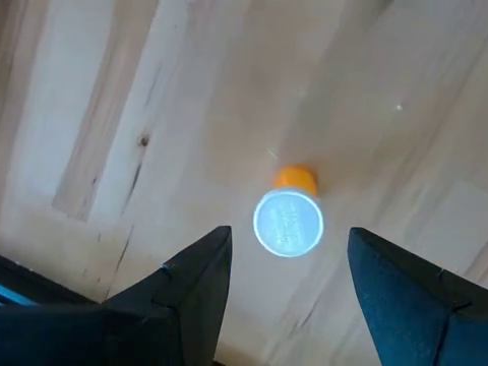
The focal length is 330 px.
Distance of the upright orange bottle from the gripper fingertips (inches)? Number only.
0.7
